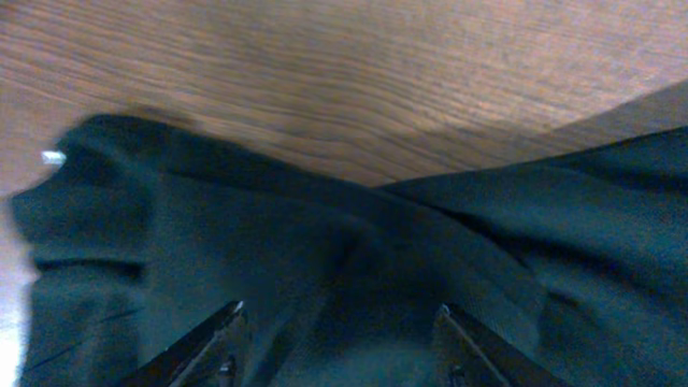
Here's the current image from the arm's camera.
the black garment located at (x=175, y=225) forward separation from the fingertips along the gripper's axis (centimeters) = 5.8
lateral correction for the black garment = left
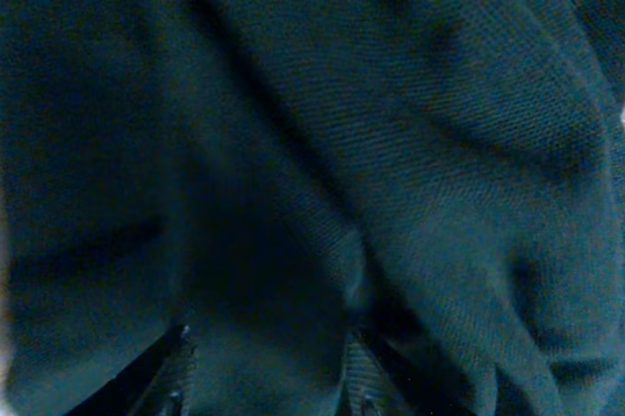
the black garment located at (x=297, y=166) forward separation from the fingertips along the gripper's axis (centimeters) = 2.0
